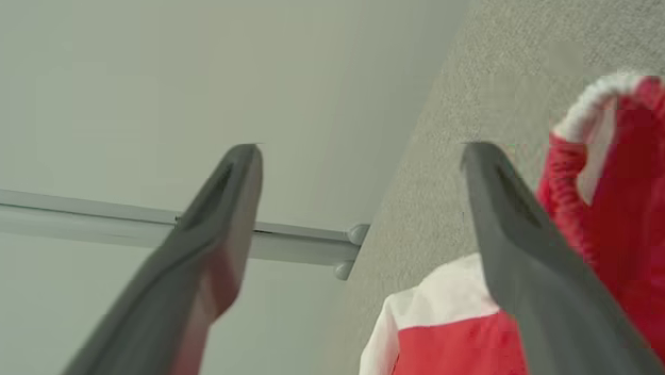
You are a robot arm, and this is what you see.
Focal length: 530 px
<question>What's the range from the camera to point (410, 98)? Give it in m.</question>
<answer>0.621 m</answer>
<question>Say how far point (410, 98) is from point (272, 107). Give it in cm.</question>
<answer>16.3 cm</answer>
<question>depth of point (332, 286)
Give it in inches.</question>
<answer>32.8 in</answer>
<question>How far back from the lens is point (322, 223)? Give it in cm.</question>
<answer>75.3 cm</answer>
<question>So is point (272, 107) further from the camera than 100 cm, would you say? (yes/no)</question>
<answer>no</answer>
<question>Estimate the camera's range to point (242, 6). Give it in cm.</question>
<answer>51.9 cm</answer>
